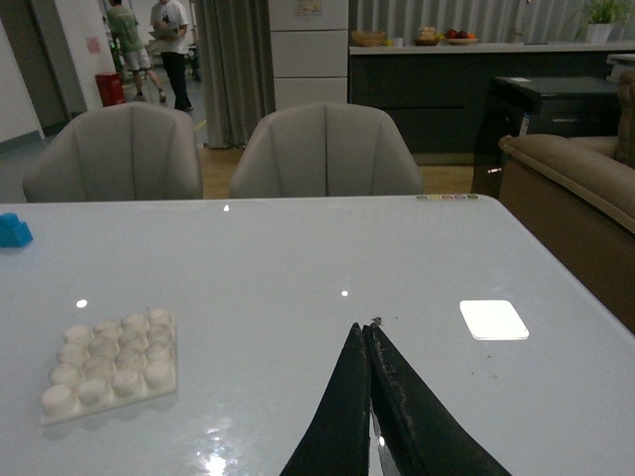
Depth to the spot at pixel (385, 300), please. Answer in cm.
Approx. 57.0 centimeters

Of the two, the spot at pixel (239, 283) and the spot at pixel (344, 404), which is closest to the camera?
The spot at pixel (344, 404)

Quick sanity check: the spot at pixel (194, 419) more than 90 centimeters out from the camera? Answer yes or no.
No

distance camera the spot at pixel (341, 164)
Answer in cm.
Approx. 94.8 centimeters

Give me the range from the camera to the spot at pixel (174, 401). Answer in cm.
Approx. 41.9 centimeters

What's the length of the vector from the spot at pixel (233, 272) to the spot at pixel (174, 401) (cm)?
Approx. 25.7 centimeters

